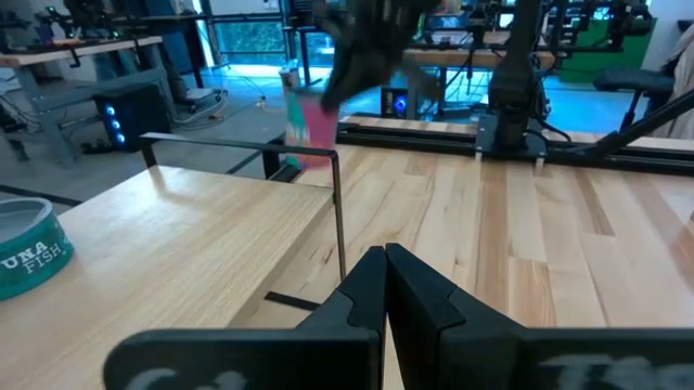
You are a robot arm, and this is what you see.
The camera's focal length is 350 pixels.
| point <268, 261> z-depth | 21 cm |
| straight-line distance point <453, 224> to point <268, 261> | 34 cm |
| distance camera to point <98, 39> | 299 cm |
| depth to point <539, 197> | 54 cm |
